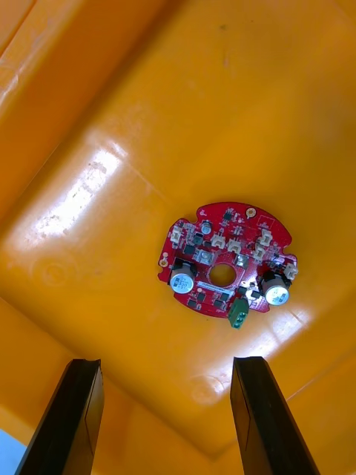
Which way should the camera pan to push the green terminal block at (239, 310) out of the frame as quickly as possible: right or left? Left.
After turning this image 90 degrees to the right, is the green terminal block at (239, 310) in the top or bottom half? Bottom.
